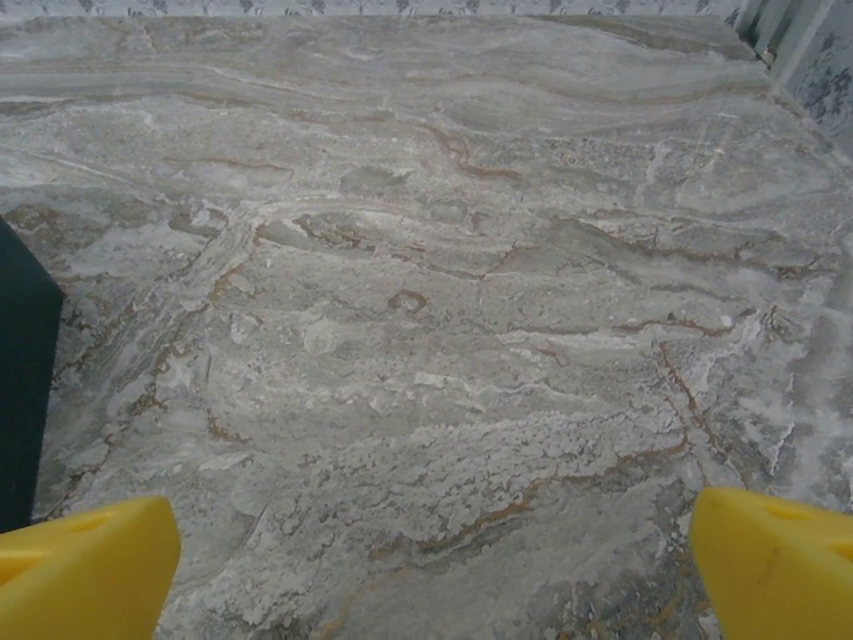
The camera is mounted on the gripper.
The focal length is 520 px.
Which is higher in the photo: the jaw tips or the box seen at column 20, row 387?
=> the box seen at column 20, row 387
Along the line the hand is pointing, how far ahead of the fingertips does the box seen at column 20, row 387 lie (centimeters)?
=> 6.9 cm
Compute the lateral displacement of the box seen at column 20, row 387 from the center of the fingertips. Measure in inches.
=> left 5.1 in
